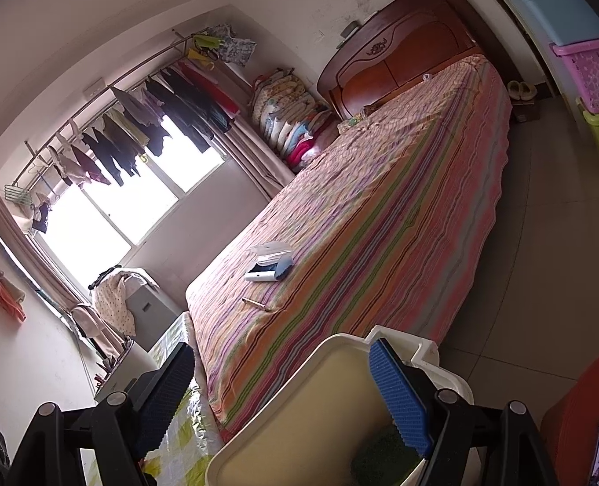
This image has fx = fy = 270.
is the point at (x=405, y=90) nearer to camera compared to the point at (x=299, y=207)
Write 1 for yes and 0 for no.
=> 0
Which is nearer to us in this shot, the point at (x=143, y=196) or the point at (x=114, y=305)?
=> point at (x=114, y=305)
Of the two, the point at (x=494, y=330) and the point at (x=220, y=357), which is closest to the camera?
=> point at (x=220, y=357)
Please report the distance between the lens and the point at (x=113, y=414). Answer in millimeters.
=> 52
What is the Euclidean distance between the point at (x=114, y=305) and the point at (x=220, y=357)? Answer in millimeters.
=> 1975
How far from the point at (x=405, y=90) is the point at (x=494, y=330)? Answer in millimeters.
=> 1765
